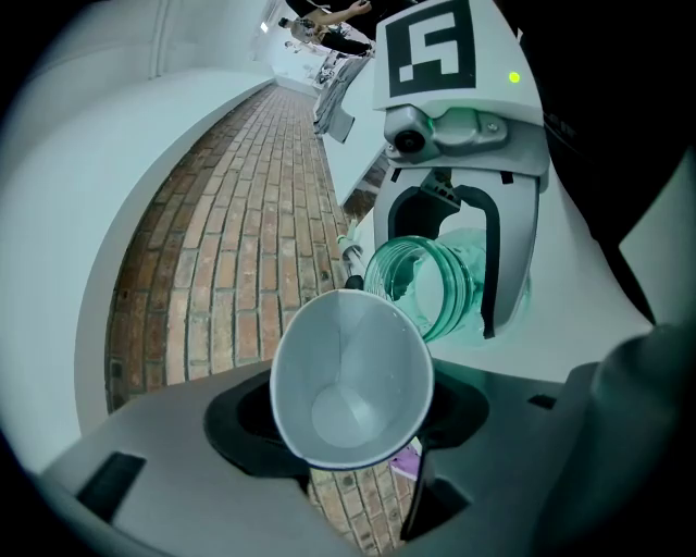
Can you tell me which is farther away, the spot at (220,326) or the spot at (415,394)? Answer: the spot at (220,326)
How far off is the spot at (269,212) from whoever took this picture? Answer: 20.7 inches
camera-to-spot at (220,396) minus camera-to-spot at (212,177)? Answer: -16.4 inches
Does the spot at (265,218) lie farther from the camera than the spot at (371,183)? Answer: nope
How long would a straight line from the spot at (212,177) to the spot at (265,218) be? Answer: 11.7 inches
